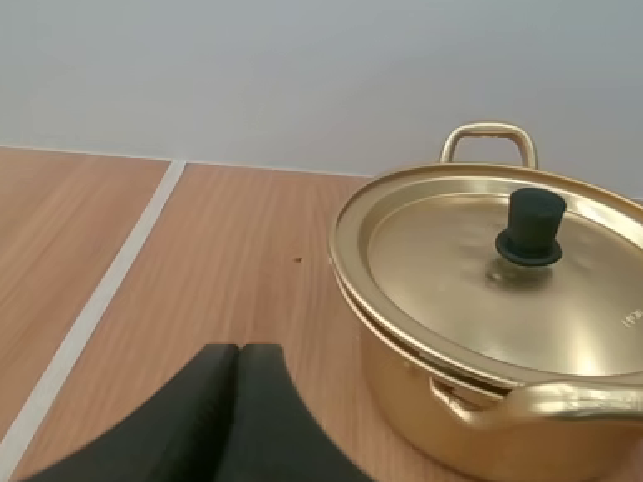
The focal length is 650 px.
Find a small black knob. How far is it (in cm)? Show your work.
Location: (525, 243)
Opposite edges: (526, 265), (534, 188)
Size in pixels = sqrt((534 - 526)^2 + (265 - 188)^2) = 77 px
True size ≈ 3.2 cm
Depth = focal length * true size / size in pixels = 650 * 3.2 / 77 = 27.0 cm
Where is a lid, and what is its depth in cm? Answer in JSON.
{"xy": [515, 276], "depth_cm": 26.0}
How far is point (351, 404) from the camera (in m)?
0.30
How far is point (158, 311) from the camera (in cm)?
34.8
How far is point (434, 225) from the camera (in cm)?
30.4
